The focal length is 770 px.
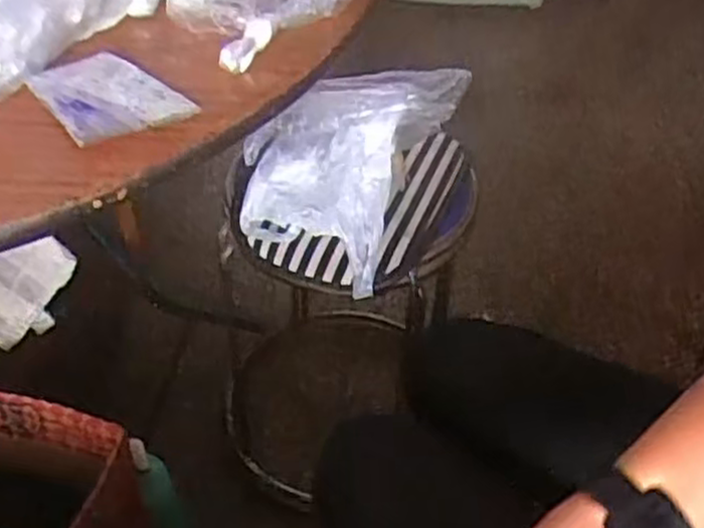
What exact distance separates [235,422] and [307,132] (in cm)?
50.9

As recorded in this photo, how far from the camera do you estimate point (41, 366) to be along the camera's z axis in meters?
1.164

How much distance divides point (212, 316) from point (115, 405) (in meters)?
0.220

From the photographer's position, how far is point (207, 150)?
45.7 cm

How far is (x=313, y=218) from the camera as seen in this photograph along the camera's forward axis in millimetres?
793

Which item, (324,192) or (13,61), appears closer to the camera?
(13,61)

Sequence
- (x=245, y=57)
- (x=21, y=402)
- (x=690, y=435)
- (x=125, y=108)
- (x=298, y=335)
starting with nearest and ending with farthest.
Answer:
1. (x=690, y=435)
2. (x=125, y=108)
3. (x=245, y=57)
4. (x=21, y=402)
5. (x=298, y=335)

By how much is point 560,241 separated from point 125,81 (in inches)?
43.39

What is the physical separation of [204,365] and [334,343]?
0.218 meters

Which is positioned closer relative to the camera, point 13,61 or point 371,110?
point 13,61

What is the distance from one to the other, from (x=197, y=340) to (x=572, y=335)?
674 mm

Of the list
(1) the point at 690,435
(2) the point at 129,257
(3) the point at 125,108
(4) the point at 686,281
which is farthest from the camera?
(4) the point at 686,281

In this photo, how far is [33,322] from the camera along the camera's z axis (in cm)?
92.0

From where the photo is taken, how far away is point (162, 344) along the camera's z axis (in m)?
1.238

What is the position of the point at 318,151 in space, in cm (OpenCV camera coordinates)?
(-3.6, -11.9, 82.2)

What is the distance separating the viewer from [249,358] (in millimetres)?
1290

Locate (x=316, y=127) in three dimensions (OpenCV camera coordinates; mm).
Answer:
(-38, -146, 831)

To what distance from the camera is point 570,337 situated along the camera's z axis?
140.8cm

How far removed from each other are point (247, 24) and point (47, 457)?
0.543m

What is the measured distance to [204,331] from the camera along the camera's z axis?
1.252m

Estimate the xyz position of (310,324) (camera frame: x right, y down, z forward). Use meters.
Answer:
(-0.070, 0.101, 1.299)

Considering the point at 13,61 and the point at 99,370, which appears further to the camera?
the point at 99,370

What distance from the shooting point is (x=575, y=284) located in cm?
140.9
